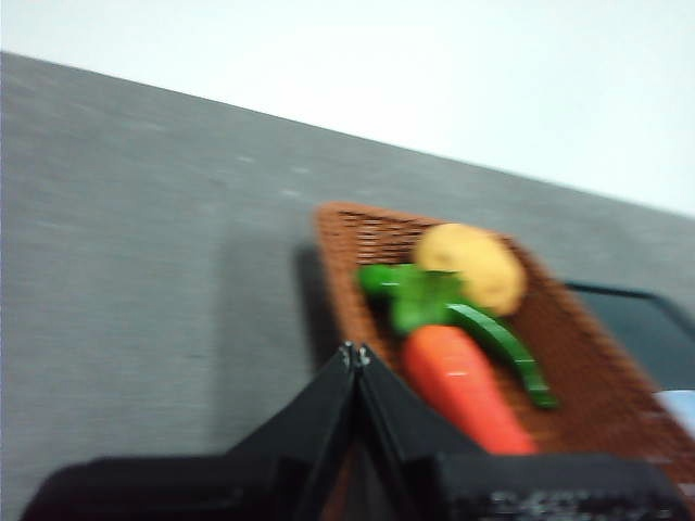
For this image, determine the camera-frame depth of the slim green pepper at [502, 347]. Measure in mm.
The slim green pepper at [502, 347] sits 346 millimetres from the camera.
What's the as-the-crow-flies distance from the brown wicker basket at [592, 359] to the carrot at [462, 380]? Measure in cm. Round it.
The actual distance between the brown wicker basket at [592, 359] and the carrot at [462, 380] is close to 11 centimetres.
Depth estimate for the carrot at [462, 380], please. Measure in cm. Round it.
The z-distance from the camera to the carrot at [462, 380] is 28 centimetres.
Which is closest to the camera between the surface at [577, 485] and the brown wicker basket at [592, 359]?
Between the surface at [577, 485] and the brown wicker basket at [592, 359], the one closer to the camera is the surface at [577, 485].
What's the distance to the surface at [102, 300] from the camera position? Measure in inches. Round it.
Measured from the camera, the surface at [102, 300] is 12 inches away.
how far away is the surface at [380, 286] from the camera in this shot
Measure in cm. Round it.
Along the camera's viewing axis, the surface at [380, 286] is 37 centimetres out.
